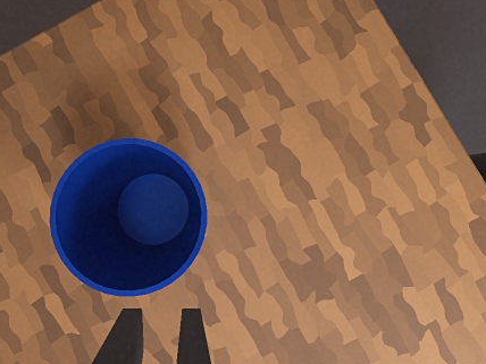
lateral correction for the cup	left
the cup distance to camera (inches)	15.0
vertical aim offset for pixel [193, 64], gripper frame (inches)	up 0.5
